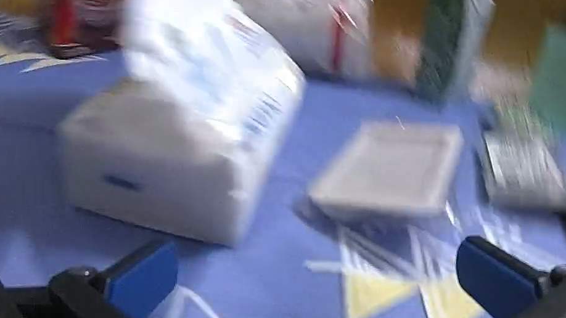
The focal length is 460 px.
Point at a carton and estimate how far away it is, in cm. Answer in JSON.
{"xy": [457, 32], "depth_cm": 39.3}
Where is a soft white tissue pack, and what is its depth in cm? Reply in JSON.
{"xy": [183, 131], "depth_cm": 16.8}
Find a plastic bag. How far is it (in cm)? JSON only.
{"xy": [305, 14], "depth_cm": 39.1}
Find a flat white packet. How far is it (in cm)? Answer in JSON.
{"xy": [386, 171], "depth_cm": 24.9}
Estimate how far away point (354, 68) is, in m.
0.410
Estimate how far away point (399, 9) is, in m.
0.490
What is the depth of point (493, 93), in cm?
48.2
